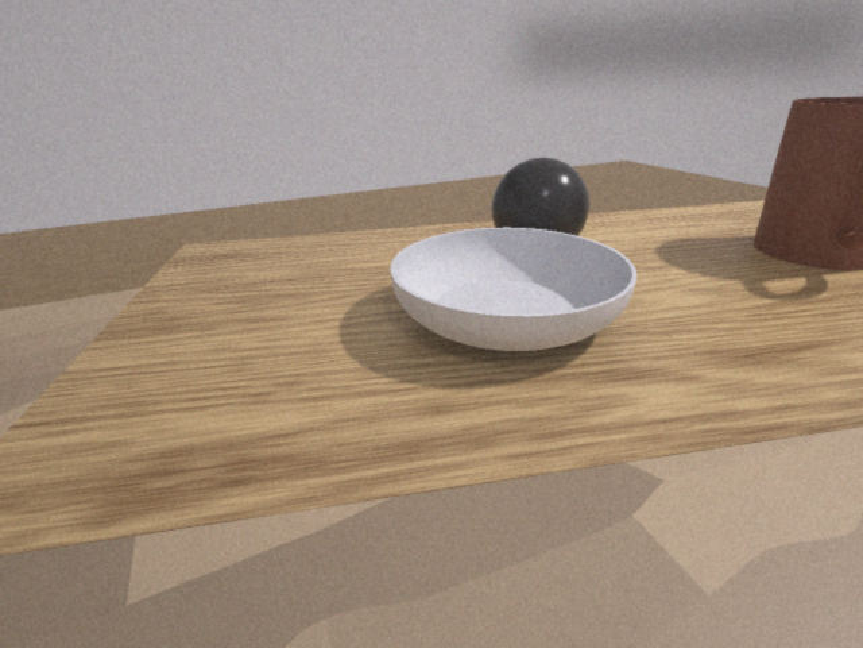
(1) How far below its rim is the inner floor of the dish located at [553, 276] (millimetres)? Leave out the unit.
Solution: 29
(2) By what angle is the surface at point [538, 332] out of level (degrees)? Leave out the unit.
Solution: 76
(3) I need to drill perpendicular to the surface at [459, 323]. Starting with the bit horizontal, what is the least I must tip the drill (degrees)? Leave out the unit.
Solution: 10
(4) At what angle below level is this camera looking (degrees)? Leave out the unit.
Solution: 28
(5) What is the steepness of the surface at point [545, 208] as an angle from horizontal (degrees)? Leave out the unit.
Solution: 77
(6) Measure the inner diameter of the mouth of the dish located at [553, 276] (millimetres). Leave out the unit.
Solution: 127
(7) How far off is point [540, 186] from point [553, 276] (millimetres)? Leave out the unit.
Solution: 62
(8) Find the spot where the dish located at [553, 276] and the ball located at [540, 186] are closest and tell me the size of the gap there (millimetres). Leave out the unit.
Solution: 8
